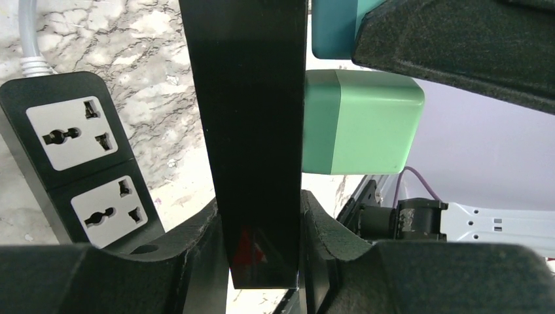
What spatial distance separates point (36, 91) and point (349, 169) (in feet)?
0.517

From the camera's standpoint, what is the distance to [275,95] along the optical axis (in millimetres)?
79

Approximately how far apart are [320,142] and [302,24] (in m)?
0.052

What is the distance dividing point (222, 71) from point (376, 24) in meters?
0.046

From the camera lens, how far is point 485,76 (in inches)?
3.21

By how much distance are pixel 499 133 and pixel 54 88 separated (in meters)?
0.738

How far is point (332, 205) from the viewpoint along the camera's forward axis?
0.448 meters

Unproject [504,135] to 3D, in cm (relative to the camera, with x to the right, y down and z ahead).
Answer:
(47.4, -5.4, 59.3)

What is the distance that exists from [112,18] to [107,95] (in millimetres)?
71

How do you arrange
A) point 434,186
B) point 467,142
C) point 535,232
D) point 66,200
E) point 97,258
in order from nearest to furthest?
point 97,258 < point 66,200 < point 535,232 < point 467,142 < point 434,186

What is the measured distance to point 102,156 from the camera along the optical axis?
0.163 metres

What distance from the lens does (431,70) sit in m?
0.083

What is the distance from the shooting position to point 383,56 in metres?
0.084

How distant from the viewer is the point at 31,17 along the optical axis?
0.163 metres

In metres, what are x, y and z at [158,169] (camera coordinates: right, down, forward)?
(-0.096, 0.007, 0.222)

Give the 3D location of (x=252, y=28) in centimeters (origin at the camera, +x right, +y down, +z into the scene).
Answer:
(-0.7, -3.2, 6.9)

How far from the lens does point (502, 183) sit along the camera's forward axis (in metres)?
0.644

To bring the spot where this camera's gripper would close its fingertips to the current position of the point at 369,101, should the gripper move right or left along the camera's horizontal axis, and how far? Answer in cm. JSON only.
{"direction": "right", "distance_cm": 4.0}

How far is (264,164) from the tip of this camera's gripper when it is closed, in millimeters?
60

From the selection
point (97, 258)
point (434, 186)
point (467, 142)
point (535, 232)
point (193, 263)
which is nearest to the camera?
point (97, 258)

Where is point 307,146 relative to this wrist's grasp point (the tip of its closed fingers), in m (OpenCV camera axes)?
(0.018, -0.024, -0.036)

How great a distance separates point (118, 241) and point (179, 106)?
4.60 inches

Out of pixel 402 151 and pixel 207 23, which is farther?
pixel 402 151

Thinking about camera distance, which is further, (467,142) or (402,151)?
(467,142)

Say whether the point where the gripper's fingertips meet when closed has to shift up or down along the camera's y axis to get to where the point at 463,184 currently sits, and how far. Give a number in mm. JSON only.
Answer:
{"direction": "down", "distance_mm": 42}

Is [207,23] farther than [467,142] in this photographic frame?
No

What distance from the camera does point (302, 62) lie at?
0.074m
